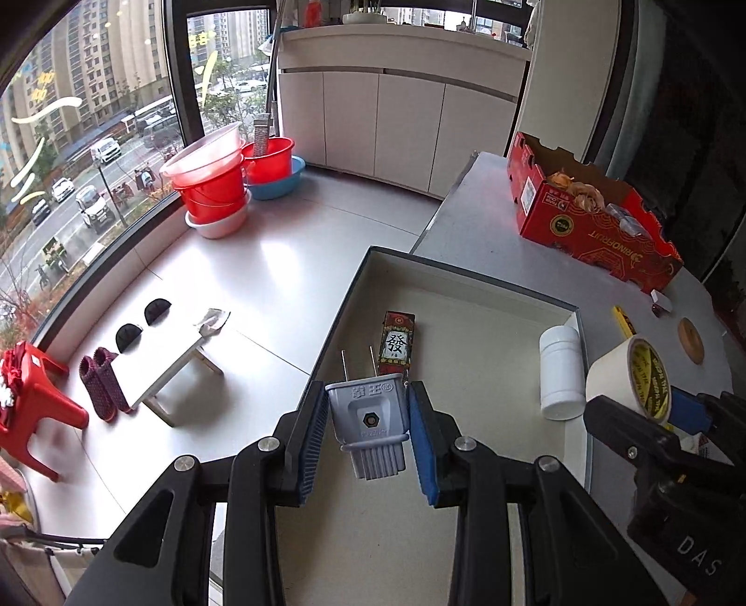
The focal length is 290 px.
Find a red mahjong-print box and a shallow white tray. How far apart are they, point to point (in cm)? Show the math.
Red mahjong-print box: pixel (397, 342), depth ≈ 21.2 cm
Shallow white tray: pixel (466, 279), depth ≈ 23.6 cm
Offset in the image plane ≈ 8.2 cm
Depth offset = 23.6 − 21.2 = 2.4 cm
Total distance = √(offset in the image plane² + depth offset²) = √(8.2² + 2.4²) = 8.5 cm
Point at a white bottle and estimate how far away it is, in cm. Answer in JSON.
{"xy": [561, 370], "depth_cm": 17.3}
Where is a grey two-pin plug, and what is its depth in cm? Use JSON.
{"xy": [368, 415], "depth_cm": 10.8}
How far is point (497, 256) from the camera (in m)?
0.303
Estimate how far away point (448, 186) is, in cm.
116.2
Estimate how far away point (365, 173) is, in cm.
131.8
